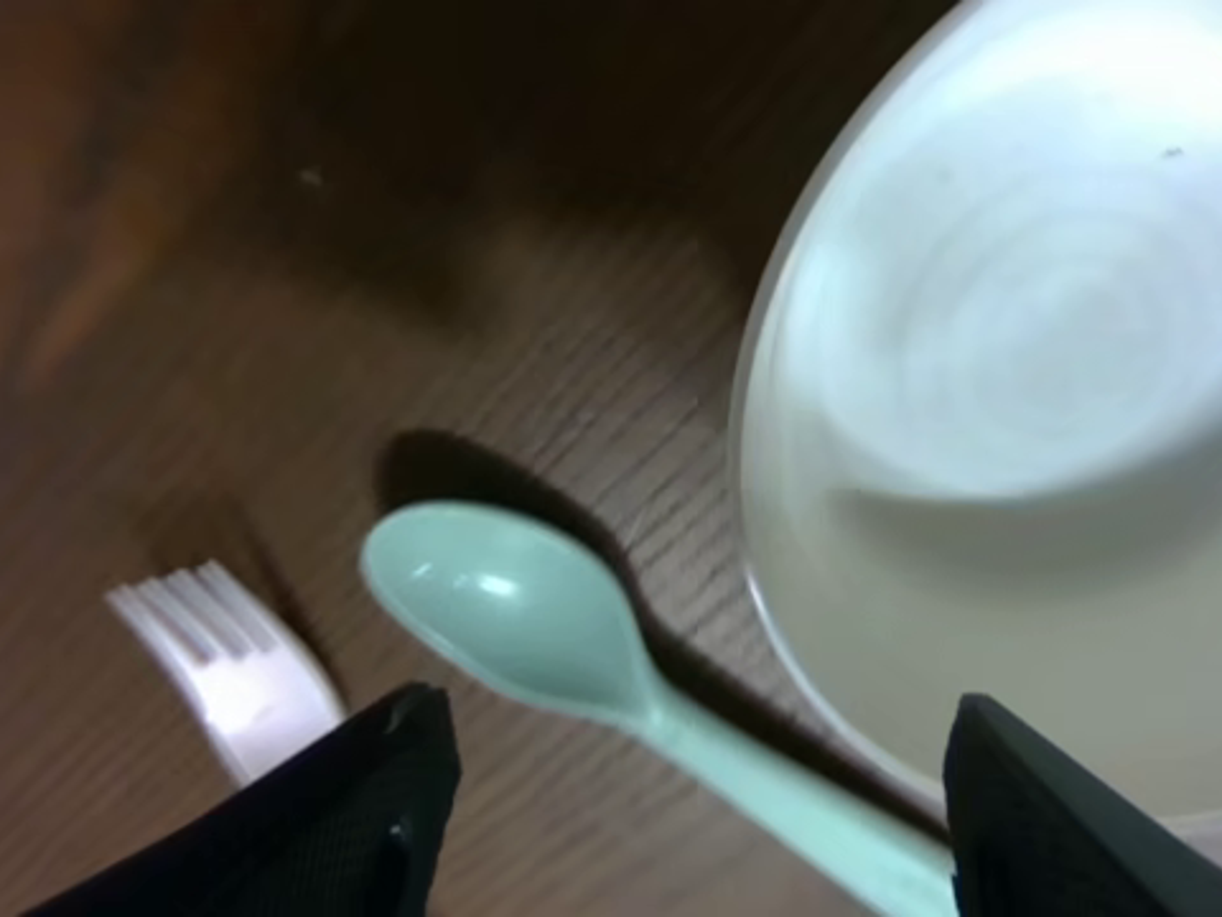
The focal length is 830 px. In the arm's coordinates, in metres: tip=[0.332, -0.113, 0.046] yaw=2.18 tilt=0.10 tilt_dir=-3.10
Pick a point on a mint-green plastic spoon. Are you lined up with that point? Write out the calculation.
Mint-green plastic spoon: pixel (523, 612)
Where the gripper would land: (673, 536)
Gap right in the image ≈ -0.027 m
Gap up in the image ≈ -0.011 m
Image right, in the arm's axes = (cos(yaw), sin(yaw)) = (cos(2.18), sin(2.18)) = (-0.572, 0.820)
Image up, in the arm's axes = (-sin(yaw), cos(yaw)) = (-0.820, -0.572)
Move = gap right · image right + gap up · image up = -0.027 · (-0.572, 0.820) + (-0.011) · (-0.820, -0.572) = (0.024, -0.016) m
Goal = tip + move = (0.332, -0.113) + (0.024, -0.016) = (0.356, -0.129) m
Length of the move = √(0.024² + (-0.016)²) = 0.029 m
Lined up (within 0.02 m)? 0.029 ≥ 0.02, so no
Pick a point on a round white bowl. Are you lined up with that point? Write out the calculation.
Round white bowl: pixel (1080, 383)
Where the gripper would land: (673, 536)
Gap right in the image ≈ 0.069 m
Gap up in the image ≈ 0.029 m
Image right, in the arm's axes = (cos(yaw), sin(yaw)) = (cos(2.18), sin(2.18)) = (-0.572, 0.820)
Image up, in the arm's axes = (-sin(yaw), cos(yaw)) = (-0.820, -0.572)
Move = gap right · image right + gap up · image up = 0.069 · (-0.572, 0.820) + 0.029 · (-0.820, -0.572) = (-0.063, 0.040) m
Goal = tip + move = (0.332, -0.113) + (-0.063, 0.040) = (0.269, -0.073) m
Length of the move = √((-0.063)² + 0.040²) = 0.075 m
Lined up (within 0.02 m)? 0.075 ≥ 0.02, so no
